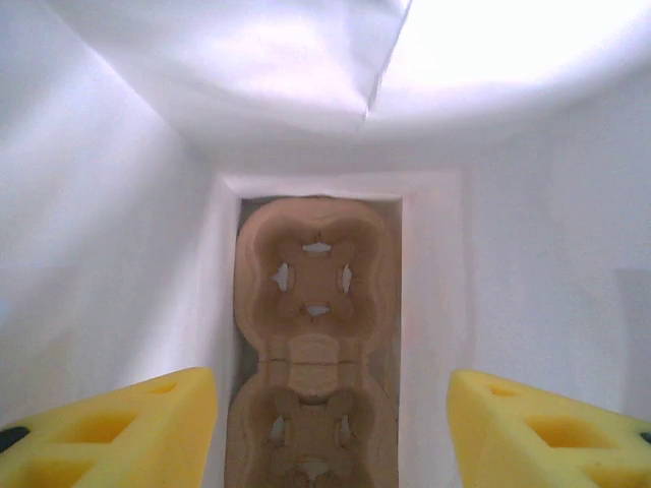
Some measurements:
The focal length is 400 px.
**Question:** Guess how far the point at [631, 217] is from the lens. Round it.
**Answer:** ~3in

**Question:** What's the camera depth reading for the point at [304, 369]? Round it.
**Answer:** ~10in

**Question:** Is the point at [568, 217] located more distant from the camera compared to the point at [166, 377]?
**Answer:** yes

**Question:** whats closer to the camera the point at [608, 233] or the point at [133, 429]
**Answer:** the point at [133, 429]

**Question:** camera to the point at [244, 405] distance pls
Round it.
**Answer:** ~10in

